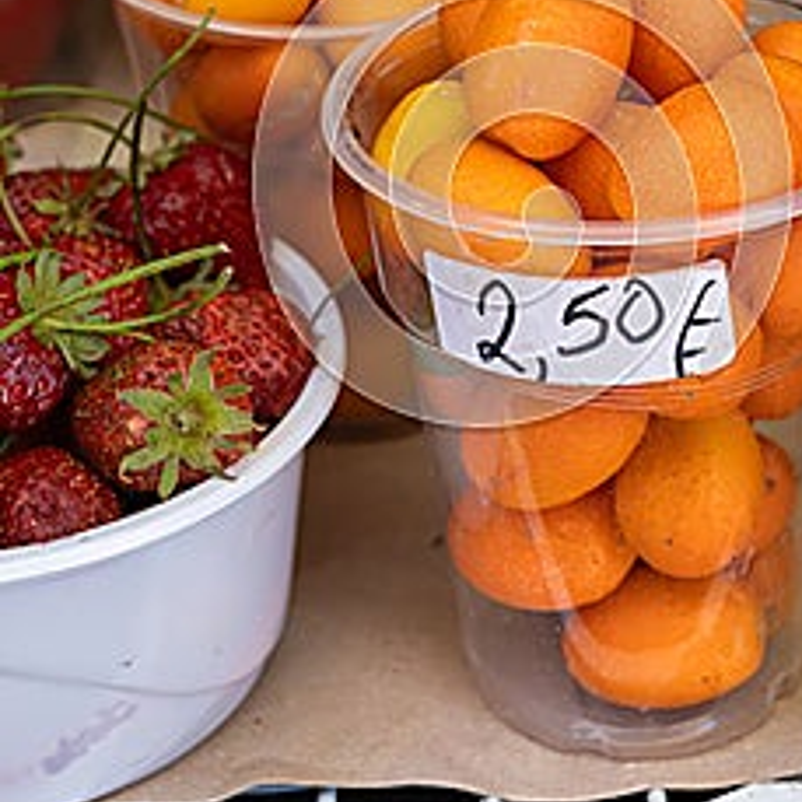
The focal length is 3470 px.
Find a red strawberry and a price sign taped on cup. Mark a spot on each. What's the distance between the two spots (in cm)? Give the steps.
Red strawberry: at (162, 418), depth: about 58.7 cm
Price sign taped on cup: at (583, 323), depth: about 56.7 cm
Offset across the image: about 7.3 cm
Depth offset = 58.7 - 56.7 = 2.0 cm
Distance = sqrt(offset across the image^2 + depth offset^2) = sqrt(7.3^2 + 2.0^2) = 7.6 cm
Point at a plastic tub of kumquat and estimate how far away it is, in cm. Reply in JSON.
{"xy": [628, 309], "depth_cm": 56.6}
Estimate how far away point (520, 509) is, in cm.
60.2
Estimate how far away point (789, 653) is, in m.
0.640
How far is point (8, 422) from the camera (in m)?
0.601
